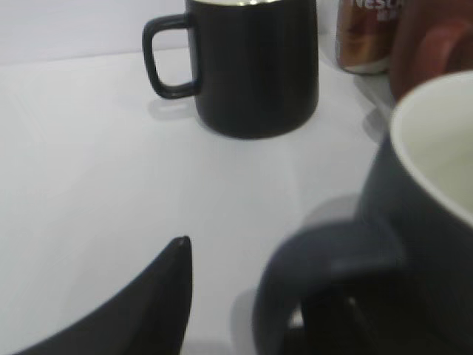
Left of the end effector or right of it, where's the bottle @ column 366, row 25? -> right
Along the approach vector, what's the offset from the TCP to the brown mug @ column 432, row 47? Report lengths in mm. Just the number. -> 96
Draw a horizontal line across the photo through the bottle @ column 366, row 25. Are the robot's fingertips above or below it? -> below
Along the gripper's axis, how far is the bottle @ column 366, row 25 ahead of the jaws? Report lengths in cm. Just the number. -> 19.9
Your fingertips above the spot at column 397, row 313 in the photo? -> yes
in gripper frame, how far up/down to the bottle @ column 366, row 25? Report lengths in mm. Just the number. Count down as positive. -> -75
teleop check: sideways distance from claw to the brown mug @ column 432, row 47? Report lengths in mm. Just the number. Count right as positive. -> 96
